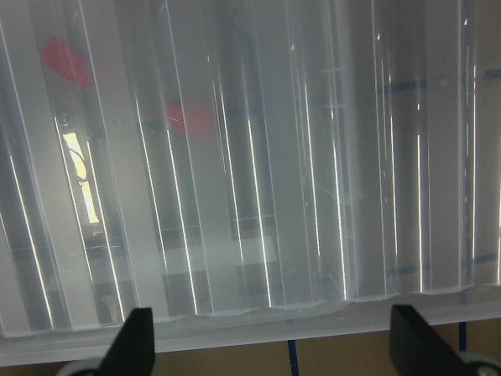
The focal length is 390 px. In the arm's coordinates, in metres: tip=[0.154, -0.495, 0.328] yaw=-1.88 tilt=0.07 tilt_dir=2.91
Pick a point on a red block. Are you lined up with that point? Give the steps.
Red block: pixel (59, 57)
Where the gripper would land: (255, 215)
Offset right in the picture ~ -0.147 m
Offset up in the picture ~ 0.126 m
Picture right, in the arm's axes = (cos(yaw), sin(yaw)) = (cos(-1.88), sin(-1.88)) = (-0.304, -0.953)
Picture up, in the arm's axes = (-sin(yaw), cos(yaw)) = (0.953, -0.304)
Move = offset right * picture right + offset up * picture up = -0.147 * (-0.304, -0.953) + 0.126 * (0.953, -0.304) = (0.165, 0.102) m
Target = tip + move = (0.154, -0.495) + (0.165, 0.102) = (0.319, -0.393) m
Length of the move = sqrt(0.165**2 + 0.102**2) = 0.194 m
Lined up (within 0.02 m)? 0.194 >= 0.02, so no
